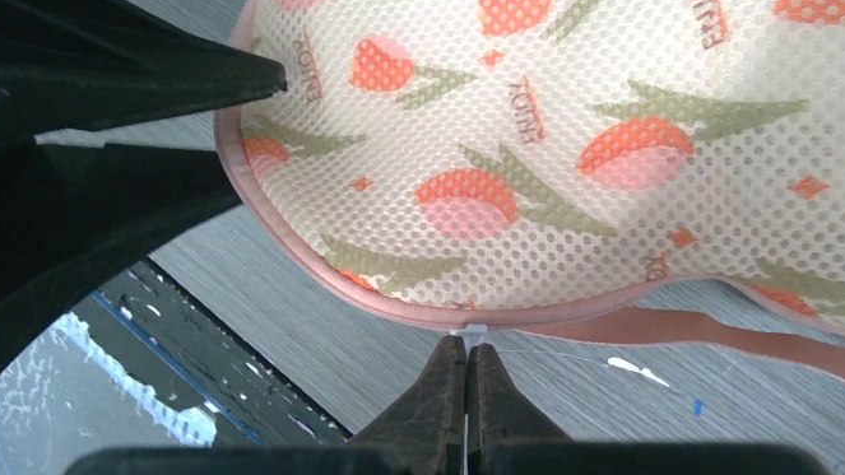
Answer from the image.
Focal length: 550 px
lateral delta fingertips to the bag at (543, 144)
About 22 millimeters right, I think.
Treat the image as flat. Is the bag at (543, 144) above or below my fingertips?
In the image, the bag at (543, 144) is above the fingertips.
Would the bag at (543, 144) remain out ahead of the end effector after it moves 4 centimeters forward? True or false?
true
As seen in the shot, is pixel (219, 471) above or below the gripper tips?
Pixel (219, 471) appears below the gripper tips in the shot.
